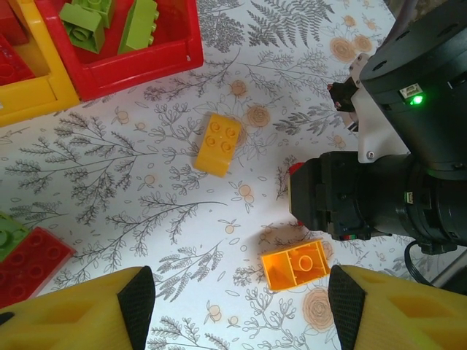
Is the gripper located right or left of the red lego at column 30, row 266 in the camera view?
right
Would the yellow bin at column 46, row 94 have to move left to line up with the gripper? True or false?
false
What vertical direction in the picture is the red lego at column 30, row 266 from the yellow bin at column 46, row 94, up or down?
down
